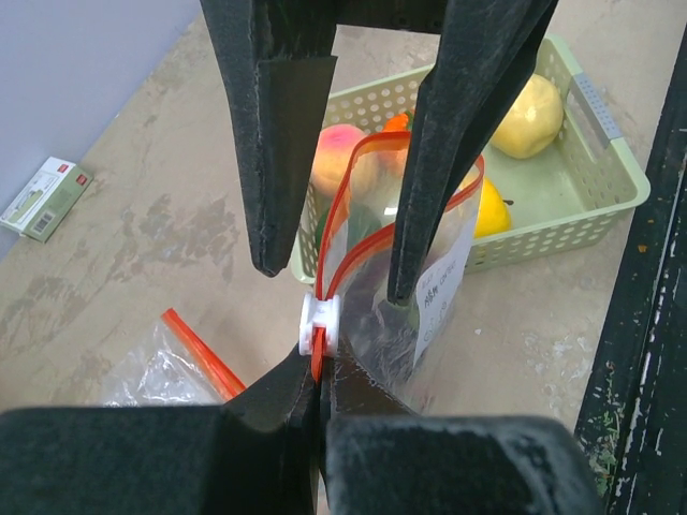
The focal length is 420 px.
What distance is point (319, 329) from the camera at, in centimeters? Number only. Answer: 11.3
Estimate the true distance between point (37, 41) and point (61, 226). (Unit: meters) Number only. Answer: 0.236
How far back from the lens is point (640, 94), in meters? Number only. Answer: 0.454
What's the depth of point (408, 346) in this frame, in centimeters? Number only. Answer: 19.8
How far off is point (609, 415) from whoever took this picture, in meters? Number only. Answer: 0.338
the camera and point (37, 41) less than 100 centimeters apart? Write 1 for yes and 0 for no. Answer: 1
